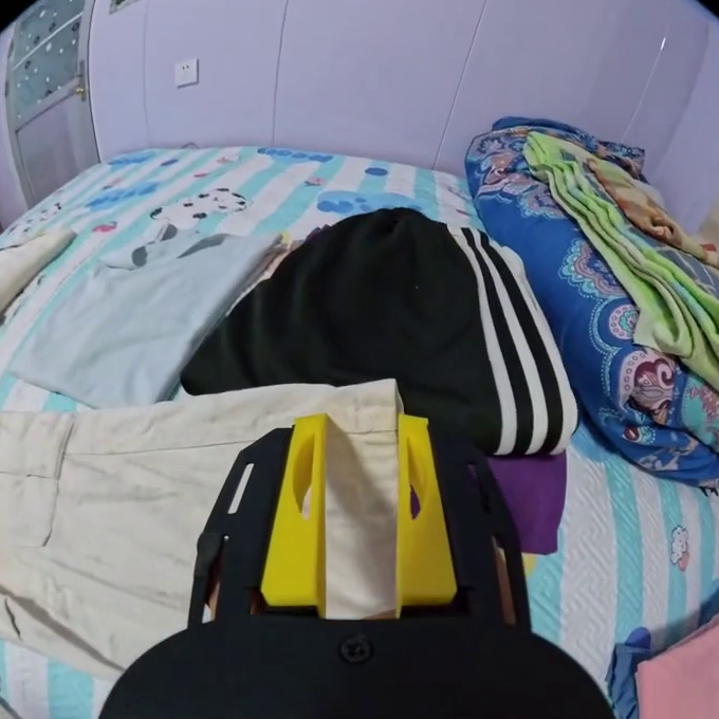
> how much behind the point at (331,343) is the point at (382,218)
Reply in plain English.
In this image, the point at (382,218) is behind the point at (331,343) by roughly 5.8 inches.
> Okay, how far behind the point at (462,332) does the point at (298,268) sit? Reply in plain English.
With the point at (462,332) set to zero depth, the point at (298,268) sits at 2.6 inches.
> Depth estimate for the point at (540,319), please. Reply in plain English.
The point at (540,319) lies at roughly 10.7 inches from the camera.
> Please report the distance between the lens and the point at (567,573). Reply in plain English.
Relative to the camera, the point at (567,573) sits at a depth of 8.6 inches.
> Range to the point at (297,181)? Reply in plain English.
Measured from the camera, the point at (297,181) is 27.6 inches away.
